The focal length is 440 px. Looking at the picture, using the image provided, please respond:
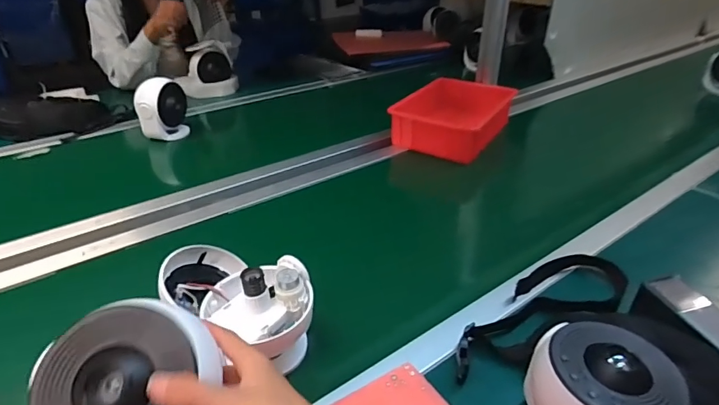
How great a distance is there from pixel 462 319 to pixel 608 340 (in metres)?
0.22

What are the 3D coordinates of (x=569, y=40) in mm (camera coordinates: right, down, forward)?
(656, -505, 1375)

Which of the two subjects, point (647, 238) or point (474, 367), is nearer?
point (474, 367)

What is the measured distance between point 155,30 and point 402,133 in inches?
31.09

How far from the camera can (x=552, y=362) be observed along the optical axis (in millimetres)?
372

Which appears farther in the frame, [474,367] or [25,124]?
[25,124]

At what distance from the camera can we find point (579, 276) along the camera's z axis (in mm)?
587

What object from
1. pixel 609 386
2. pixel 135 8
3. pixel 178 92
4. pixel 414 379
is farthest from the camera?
pixel 135 8

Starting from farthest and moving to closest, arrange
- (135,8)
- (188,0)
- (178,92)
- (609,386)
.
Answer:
(135,8)
(188,0)
(178,92)
(609,386)

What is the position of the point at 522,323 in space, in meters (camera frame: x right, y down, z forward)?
(0.206, 0.153, 0.556)

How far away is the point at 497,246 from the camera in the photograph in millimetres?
1380

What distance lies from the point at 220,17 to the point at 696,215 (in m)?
1.34

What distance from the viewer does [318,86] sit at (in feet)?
4.71

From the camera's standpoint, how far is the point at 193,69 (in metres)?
1.29

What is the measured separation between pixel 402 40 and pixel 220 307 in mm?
1714

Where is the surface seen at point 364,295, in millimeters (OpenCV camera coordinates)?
(14, 277, 1308)

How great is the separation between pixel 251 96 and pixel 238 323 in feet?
3.23

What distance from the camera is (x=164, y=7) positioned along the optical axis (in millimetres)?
1188

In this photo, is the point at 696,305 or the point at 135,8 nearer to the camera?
the point at 696,305

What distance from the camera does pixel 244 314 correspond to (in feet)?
1.55

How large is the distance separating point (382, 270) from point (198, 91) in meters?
0.75

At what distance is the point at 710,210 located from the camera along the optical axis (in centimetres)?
74.9

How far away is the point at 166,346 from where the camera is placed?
0.29m
